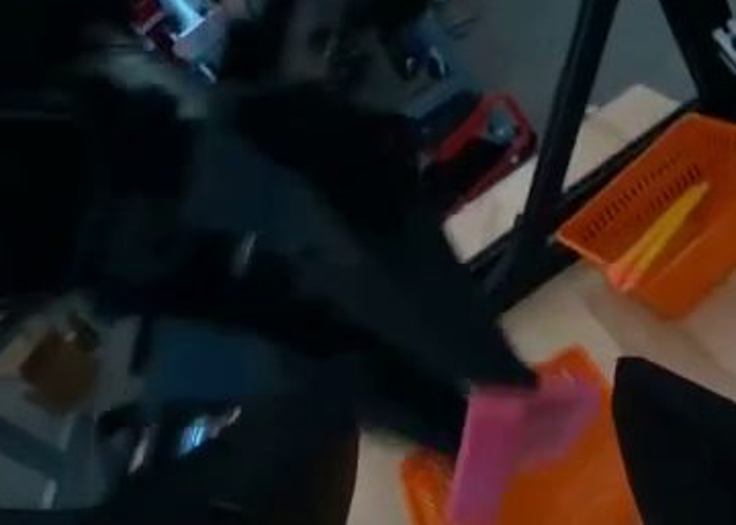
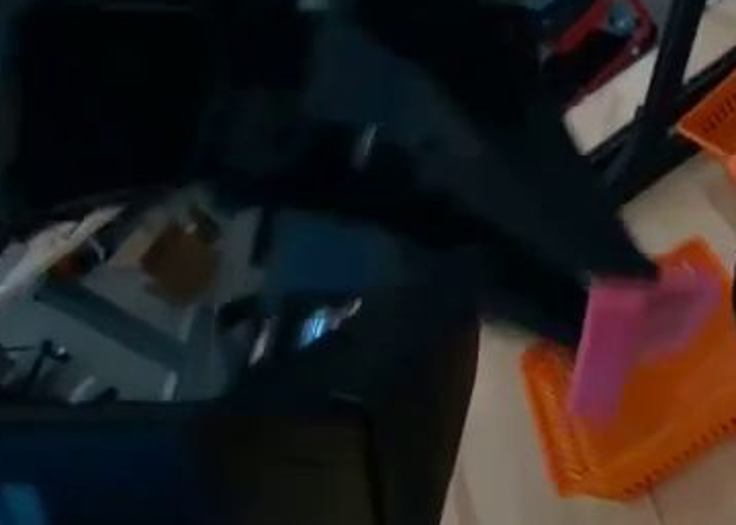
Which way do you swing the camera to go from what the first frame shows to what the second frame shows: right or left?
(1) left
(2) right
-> (1)
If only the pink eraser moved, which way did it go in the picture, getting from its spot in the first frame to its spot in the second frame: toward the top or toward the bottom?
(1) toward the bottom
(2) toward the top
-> (2)
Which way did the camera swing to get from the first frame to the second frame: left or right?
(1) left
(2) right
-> (1)
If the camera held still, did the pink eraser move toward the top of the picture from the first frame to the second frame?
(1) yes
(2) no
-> (1)
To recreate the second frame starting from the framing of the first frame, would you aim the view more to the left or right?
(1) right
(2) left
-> (2)
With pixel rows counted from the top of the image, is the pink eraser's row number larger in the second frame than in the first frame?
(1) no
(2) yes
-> (1)
